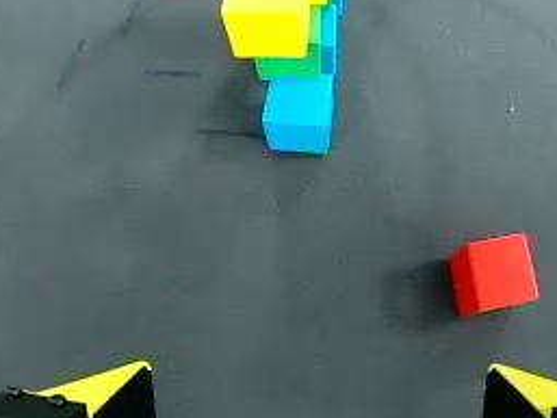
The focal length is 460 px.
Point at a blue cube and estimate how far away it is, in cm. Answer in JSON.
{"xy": [300, 109], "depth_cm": 20.8}
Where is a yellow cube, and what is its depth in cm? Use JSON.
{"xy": [265, 9], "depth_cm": 15.6}
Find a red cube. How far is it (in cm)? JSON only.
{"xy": [493, 271], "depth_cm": 18.6}
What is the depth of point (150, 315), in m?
0.210
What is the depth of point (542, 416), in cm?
7.2
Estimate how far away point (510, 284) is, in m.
0.183
